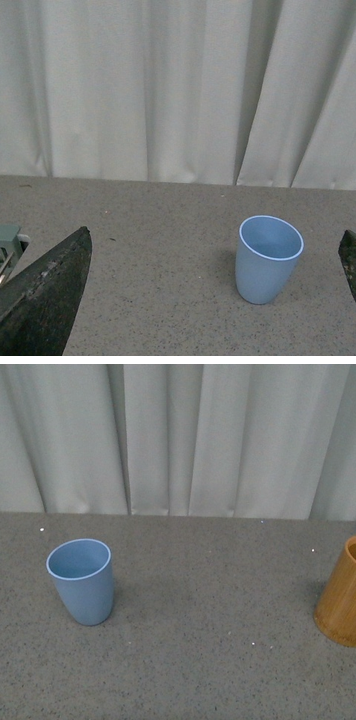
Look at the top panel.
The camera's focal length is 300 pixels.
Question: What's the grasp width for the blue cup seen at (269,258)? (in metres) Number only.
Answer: 0.074

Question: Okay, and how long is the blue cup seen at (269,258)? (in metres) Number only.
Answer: 0.117

